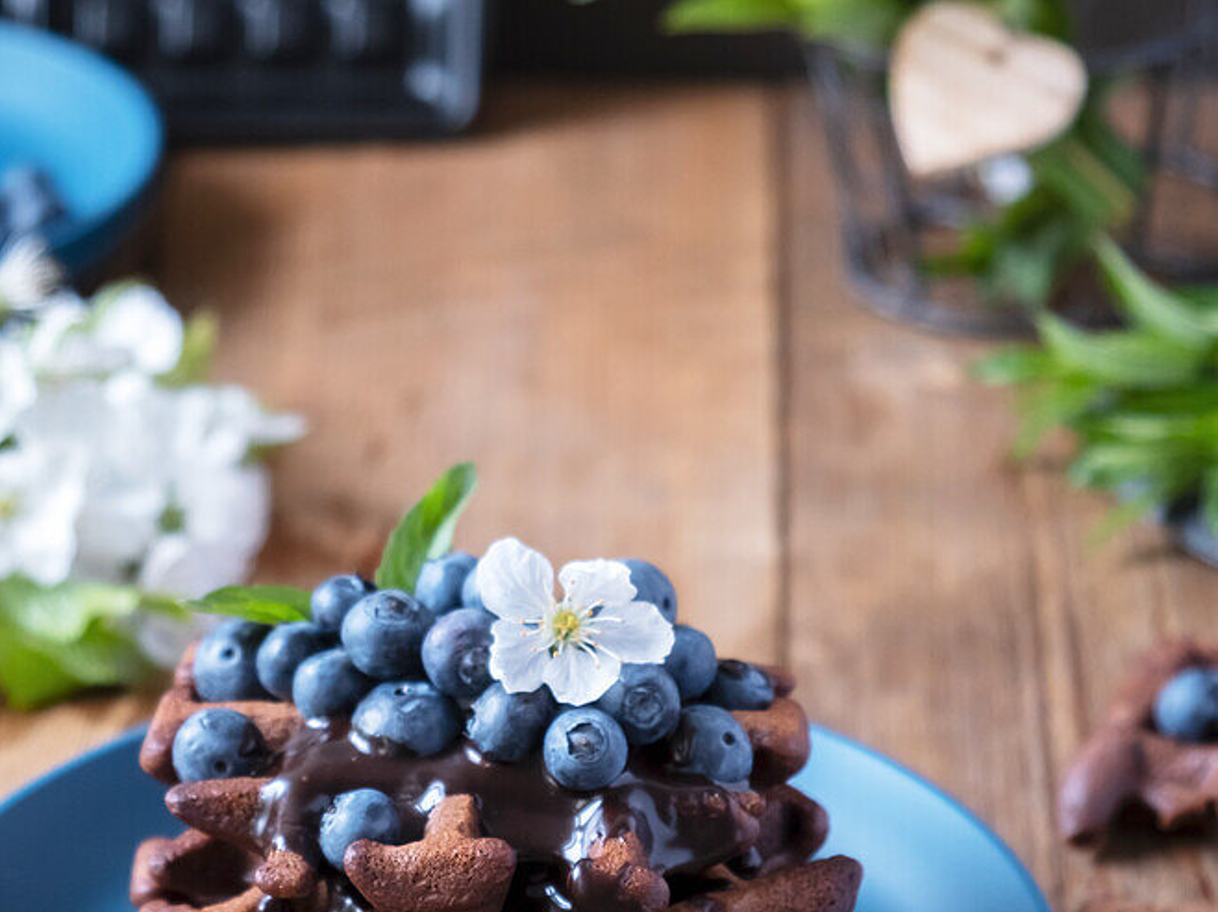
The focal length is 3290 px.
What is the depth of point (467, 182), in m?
1.01
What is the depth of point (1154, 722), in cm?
69.3
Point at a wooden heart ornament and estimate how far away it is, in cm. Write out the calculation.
Location: (976, 87)
Edges: (889, 89), (1087, 84)
Size in pixels = sqrt((1087 - 889)**2 + (89 - 84)**2) = 198 px
True size ~ 5.0 cm
Depth = focal length * true size / size in pixels = 3290 * 5.0 / 198 = 83.1 cm
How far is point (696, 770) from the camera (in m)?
0.52
